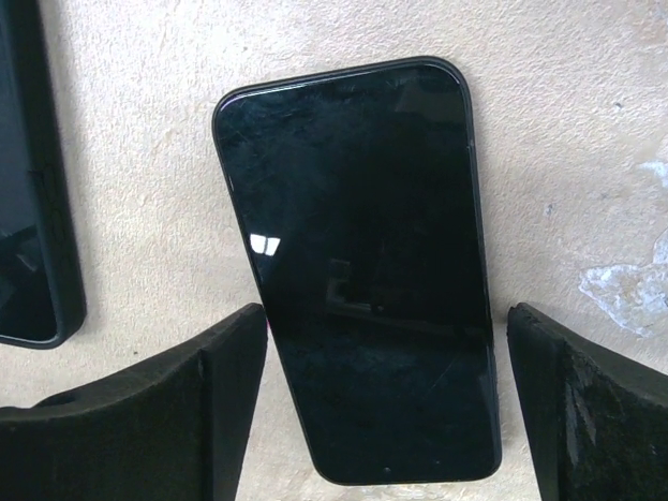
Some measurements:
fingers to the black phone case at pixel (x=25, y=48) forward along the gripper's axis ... 3.9 cm
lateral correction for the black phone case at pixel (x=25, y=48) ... left: 9.6 cm
